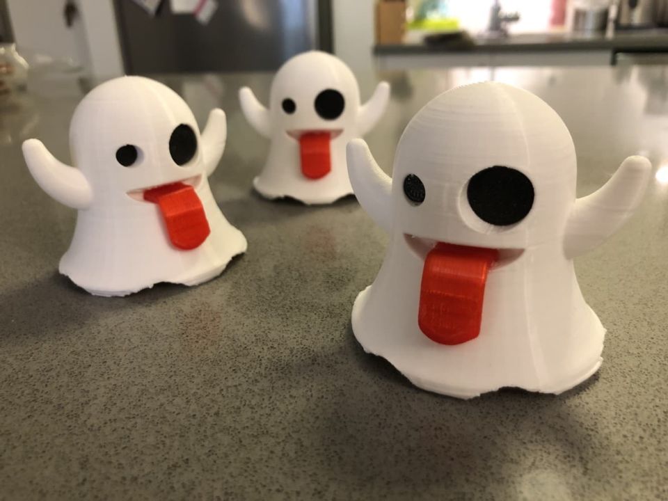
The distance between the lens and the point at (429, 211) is 173 millimetres.
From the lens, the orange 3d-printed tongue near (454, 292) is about 171 millimetres away.
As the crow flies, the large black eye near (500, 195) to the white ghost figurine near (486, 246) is 10 millimetres.
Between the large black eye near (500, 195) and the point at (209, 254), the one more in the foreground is the large black eye near (500, 195).
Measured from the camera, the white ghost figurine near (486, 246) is 171 millimetres away.
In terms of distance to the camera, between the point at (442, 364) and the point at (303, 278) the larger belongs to the point at (303, 278).
